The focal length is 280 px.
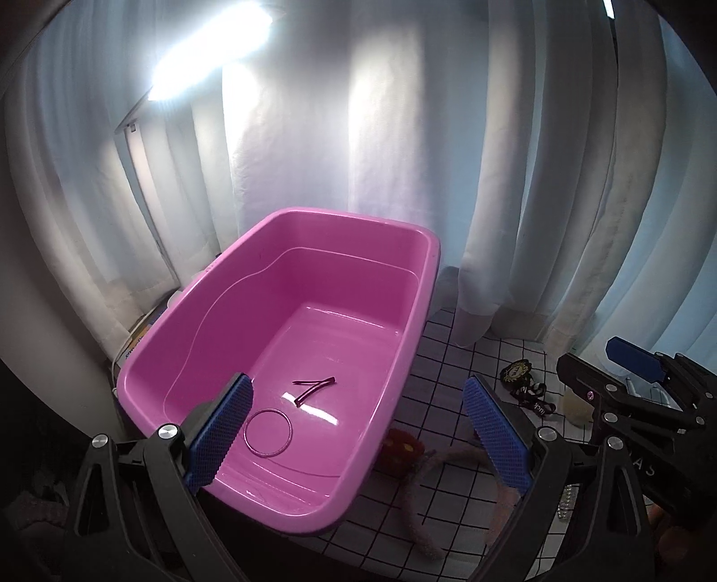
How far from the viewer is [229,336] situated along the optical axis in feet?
1.13

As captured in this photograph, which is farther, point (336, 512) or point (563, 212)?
point (563, 212)

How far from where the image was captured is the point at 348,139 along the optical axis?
0.36m

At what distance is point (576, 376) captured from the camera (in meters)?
0.11

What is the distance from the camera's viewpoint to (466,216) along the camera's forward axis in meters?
0.34

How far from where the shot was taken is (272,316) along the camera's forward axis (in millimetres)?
434

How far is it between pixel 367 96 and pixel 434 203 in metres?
0.16

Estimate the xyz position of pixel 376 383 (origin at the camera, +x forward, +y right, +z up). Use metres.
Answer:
(0.394, 0.026, -0.124)

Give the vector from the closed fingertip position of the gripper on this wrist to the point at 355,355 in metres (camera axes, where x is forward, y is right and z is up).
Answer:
(0.298, -0.005, -0.053)

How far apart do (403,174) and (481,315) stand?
0.784 feet

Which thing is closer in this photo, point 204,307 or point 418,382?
point 204,307

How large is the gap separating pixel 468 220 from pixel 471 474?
1.130ft

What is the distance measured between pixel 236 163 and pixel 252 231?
0.10 meters

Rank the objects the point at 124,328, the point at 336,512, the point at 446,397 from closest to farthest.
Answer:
the point at 336,512 → the point at 446,397 → the point at 124,328

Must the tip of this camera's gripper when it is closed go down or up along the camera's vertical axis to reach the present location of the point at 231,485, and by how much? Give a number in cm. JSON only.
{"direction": "down", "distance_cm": 8.9}

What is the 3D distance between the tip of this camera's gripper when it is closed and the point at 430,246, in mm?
225

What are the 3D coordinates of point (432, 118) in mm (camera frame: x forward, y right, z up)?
(242, 80, 195)

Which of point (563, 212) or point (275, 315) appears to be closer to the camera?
point (563, 212)

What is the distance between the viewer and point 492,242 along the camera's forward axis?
0.32 meters

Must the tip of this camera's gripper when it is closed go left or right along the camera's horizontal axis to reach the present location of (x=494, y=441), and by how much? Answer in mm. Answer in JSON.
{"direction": "right", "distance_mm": 48}

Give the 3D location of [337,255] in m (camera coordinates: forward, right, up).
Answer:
(0.419, -0.032, 0.068)

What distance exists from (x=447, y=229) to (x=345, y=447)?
323 millimetres

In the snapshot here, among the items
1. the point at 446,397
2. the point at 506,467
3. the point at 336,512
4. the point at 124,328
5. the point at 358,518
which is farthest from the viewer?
the point at 124,328

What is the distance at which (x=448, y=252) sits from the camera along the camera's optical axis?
0.39 m

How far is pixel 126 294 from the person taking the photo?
447 mm

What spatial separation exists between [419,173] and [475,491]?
0.41 m

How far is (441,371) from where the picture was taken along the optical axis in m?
0.41
